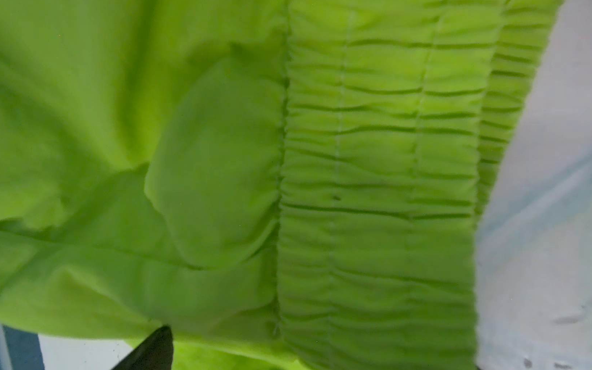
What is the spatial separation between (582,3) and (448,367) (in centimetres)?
9.6

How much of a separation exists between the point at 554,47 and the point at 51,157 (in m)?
0.176

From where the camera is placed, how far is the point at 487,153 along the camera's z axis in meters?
0.080

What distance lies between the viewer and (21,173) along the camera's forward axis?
94 mm

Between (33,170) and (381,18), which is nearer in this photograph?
(381,18)

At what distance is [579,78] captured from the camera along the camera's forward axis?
2.83 inches

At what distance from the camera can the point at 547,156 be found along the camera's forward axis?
2.99 inches

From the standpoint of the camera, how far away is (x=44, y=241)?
8.9cm

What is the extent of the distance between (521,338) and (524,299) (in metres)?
0.014

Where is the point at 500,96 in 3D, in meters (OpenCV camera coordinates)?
(0.061, -0.025, 0.075)

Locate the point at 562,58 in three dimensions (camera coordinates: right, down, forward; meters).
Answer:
(0.076, -0.034, 0.072)

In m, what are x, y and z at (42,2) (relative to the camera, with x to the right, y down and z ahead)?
(-0.088, -0.059, 0.085)

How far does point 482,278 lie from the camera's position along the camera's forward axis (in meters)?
0.086

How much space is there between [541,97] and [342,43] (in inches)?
2.49

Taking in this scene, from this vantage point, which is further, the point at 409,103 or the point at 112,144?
the point at 112,144

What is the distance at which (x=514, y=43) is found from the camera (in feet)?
0.233

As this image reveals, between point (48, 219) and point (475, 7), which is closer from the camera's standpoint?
point (475, 7)

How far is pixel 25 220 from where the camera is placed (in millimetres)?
93

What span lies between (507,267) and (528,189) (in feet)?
0.082

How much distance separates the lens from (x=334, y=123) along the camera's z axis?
0.208 feet

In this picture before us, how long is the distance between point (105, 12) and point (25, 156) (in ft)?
0.209
